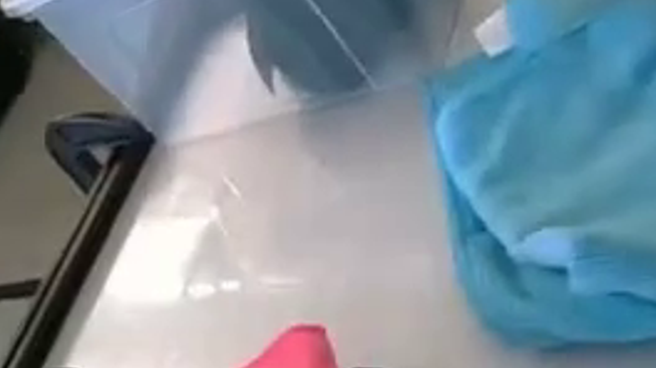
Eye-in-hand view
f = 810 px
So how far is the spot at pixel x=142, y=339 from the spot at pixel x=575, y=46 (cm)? 25.4 cm.
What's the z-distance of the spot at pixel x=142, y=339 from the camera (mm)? 432 mm.
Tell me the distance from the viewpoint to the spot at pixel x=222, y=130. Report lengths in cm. 54.4 cm.
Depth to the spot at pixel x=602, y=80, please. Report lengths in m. 0.368 m.
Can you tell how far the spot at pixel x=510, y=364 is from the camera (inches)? 12.5 in.
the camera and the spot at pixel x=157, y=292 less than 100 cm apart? Yes.
